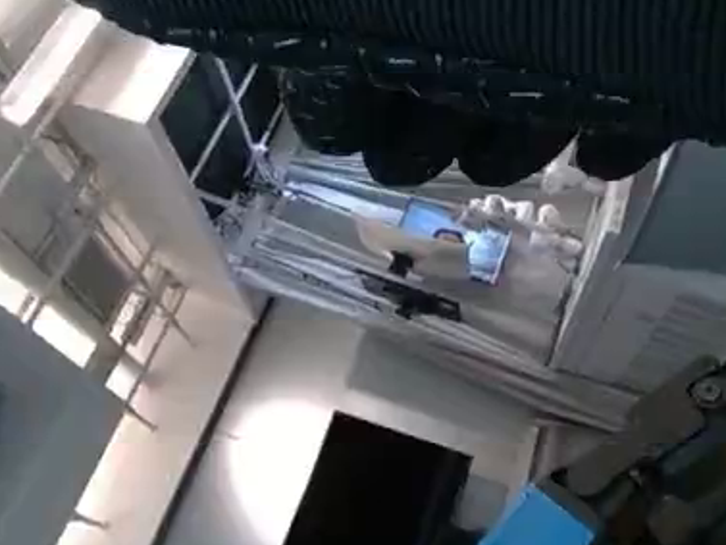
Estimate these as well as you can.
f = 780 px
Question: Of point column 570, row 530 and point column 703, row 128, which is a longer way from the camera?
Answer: point column 570, row 530

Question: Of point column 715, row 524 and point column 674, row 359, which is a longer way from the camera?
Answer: point column 674, row 359

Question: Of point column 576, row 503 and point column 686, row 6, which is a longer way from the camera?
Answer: point column 576, row 503

